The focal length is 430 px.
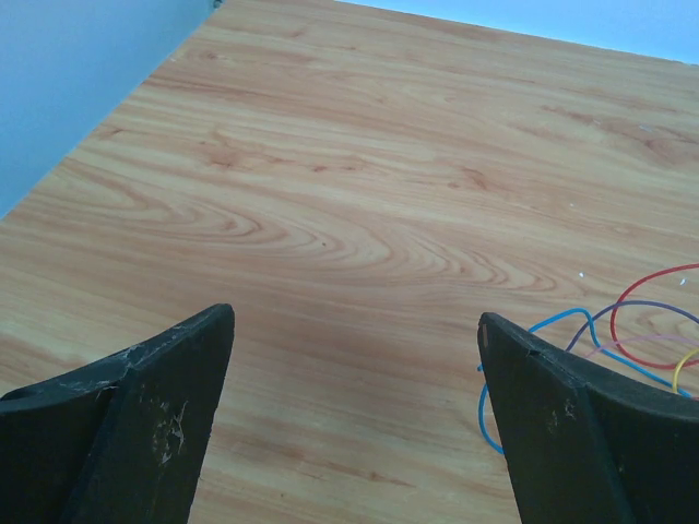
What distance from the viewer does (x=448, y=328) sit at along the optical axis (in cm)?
23.6

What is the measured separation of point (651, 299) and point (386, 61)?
29.7cm

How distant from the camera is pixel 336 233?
0.273 m

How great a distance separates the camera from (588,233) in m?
0.283

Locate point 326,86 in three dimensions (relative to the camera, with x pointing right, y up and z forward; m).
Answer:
(-0.026, 0.156, 0.369)

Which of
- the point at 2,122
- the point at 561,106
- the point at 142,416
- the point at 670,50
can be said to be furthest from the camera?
the point at 670,50

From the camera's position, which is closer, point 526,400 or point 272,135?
point 526,400

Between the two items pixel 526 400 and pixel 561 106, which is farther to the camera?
pixel 561 106

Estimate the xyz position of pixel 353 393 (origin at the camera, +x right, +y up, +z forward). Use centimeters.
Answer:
(-0.1, -6.4, 21.2)

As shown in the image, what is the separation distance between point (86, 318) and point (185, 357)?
0.158 m

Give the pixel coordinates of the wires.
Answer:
[592,320]

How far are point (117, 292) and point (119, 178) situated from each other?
0.316 ft

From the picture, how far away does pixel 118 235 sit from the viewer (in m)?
0.265

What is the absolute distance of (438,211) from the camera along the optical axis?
0.946 feet

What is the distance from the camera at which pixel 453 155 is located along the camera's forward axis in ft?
1.059

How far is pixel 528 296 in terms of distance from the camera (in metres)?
0.251

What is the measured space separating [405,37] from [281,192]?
9.74 inches

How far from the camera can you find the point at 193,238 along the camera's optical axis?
0.871 feet
